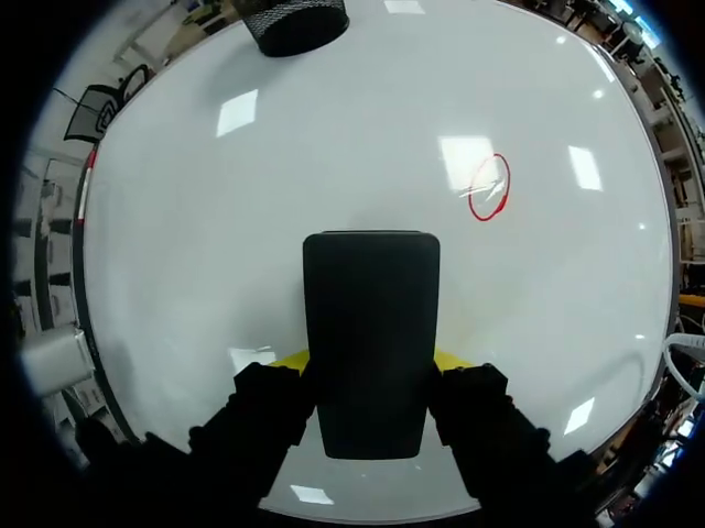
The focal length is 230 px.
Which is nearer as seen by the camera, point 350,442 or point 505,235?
point 350,442

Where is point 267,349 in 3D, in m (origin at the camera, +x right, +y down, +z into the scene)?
(-0.061, 0.052, 0.127)

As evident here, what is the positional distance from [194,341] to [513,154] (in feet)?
0.840

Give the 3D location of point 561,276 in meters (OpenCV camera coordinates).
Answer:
(0.127, 0.008, 0.112)

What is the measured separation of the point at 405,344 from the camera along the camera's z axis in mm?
82

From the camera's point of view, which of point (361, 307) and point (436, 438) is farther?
point (436, 438)

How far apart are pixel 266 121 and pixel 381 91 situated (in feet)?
0.254

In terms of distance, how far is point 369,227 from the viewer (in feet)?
0.394

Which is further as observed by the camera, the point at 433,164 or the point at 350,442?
the point at 433,164

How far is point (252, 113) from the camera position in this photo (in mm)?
122

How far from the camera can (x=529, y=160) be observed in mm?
111

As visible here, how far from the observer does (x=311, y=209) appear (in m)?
0.122

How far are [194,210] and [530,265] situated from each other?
22.3cm

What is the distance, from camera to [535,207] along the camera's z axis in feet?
0.369

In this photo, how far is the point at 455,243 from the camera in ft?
0.385

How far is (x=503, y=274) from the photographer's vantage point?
11.6cm

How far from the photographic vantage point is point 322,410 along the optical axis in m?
0.086

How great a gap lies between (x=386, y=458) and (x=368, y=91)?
21.0 centimetres

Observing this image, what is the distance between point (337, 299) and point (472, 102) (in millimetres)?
146

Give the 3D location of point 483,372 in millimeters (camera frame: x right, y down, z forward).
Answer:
(45, 42, 75)

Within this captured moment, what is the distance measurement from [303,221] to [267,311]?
0.057 meters
